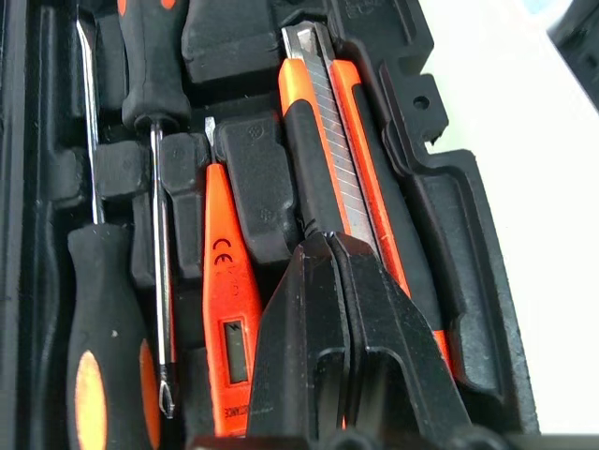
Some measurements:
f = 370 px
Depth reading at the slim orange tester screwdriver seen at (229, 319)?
4.2 inches, roughly.
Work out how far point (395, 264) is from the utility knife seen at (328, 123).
approx 2.0 inches
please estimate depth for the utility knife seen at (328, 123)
4.8 inches from the camera.
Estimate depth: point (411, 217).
About 4.5 inches.
